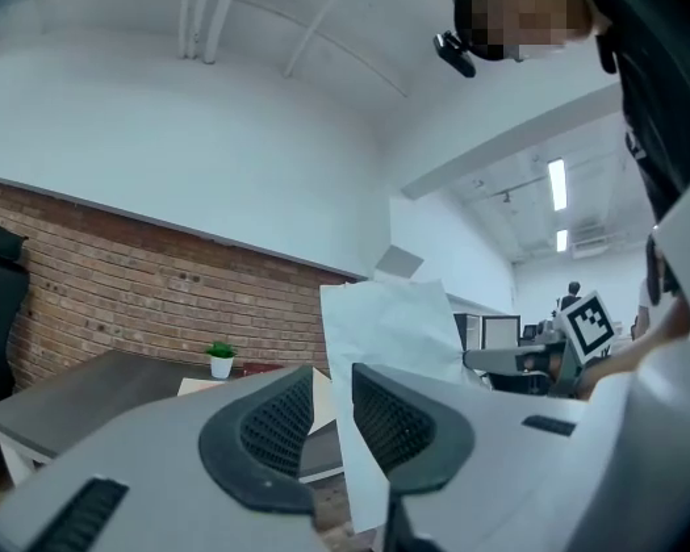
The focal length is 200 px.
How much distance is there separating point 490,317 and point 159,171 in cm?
294.6

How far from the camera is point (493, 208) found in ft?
9.435

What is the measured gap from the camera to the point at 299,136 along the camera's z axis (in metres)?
1.252

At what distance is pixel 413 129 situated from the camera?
1.442 m

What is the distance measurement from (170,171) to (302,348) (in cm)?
128.7

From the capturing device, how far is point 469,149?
102.8 cm

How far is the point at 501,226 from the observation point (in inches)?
132.12

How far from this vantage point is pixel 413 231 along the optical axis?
1.495 meters

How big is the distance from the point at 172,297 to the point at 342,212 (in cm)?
118.7

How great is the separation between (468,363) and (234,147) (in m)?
1.414

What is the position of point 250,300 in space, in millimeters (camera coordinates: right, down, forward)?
(-543, 142, 1062)

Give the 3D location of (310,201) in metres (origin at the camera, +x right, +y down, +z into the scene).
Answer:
(-0.222, -0.489, 1.238)

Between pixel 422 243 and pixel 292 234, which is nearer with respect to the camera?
pixel 292 234

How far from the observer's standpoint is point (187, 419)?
50mm

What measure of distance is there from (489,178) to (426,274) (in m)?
1.868

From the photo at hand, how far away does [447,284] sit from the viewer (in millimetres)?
2115

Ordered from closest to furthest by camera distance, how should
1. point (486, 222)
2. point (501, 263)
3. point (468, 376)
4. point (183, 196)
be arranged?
point (468, 376) < point (183, 196) < point (486, 222) < point (501, 263)

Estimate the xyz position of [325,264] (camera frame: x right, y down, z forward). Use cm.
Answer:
(-12.4, -7.1, 123.9)

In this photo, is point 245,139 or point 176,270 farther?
point 245,139

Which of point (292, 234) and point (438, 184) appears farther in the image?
point (438, 184)

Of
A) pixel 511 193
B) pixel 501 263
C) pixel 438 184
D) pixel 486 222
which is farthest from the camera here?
pixel 501 263

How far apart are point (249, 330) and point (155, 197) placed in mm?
866

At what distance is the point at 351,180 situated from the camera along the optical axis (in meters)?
1.493
